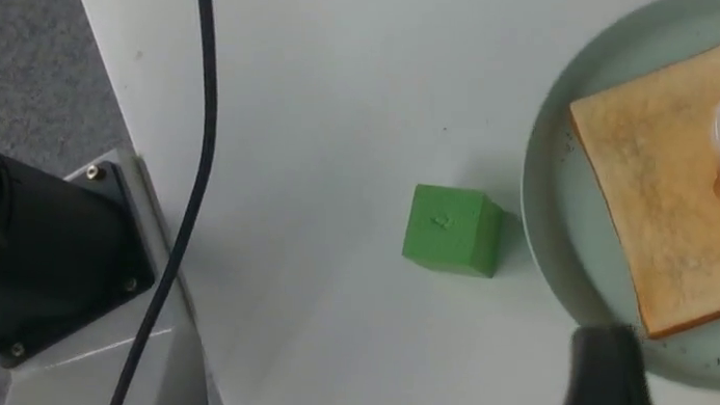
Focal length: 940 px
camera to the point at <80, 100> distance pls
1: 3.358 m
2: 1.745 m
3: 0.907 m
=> 2
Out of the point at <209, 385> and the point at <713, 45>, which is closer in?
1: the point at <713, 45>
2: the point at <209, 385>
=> 1
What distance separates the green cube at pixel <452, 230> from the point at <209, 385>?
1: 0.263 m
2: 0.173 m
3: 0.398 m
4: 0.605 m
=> 2
